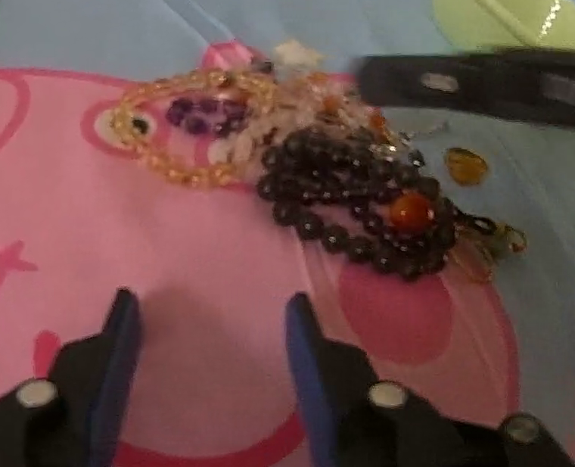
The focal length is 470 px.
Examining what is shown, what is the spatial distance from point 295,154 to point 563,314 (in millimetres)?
128

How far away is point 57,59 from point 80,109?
0.040 meters

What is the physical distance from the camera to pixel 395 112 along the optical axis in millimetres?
216

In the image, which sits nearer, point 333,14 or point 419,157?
point 419,157

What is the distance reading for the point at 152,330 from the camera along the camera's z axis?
123 mm

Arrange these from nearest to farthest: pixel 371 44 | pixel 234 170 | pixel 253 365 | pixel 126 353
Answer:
pixel 126 353, pixel 253 365, pixel 234 170, pixel 371 44

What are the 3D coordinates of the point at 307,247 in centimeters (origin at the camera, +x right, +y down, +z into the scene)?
(0.7, 0.5, 15.5)

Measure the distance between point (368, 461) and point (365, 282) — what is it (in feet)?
0.276

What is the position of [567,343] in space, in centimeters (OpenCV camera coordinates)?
(11.3, 4.5, 15.9)

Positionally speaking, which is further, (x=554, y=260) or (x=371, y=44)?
(x=371, y=44)

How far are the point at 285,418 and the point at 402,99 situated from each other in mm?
116

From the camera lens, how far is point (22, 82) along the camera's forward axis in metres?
0.166

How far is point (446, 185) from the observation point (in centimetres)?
19.4

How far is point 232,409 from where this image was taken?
4.57 inches

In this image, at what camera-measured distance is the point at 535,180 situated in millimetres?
218

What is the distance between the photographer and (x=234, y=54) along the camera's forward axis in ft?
0.700

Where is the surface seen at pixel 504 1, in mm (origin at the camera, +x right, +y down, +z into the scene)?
(196, -192, 338)

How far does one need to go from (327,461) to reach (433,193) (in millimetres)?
114

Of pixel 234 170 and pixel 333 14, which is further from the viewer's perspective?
pixel 333 14

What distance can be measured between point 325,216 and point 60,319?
0.094m

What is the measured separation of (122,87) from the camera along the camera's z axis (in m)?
0.180

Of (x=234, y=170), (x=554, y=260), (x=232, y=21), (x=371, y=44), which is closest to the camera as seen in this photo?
(x=234, y=170)

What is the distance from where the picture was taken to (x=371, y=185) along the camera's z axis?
0.541 ft
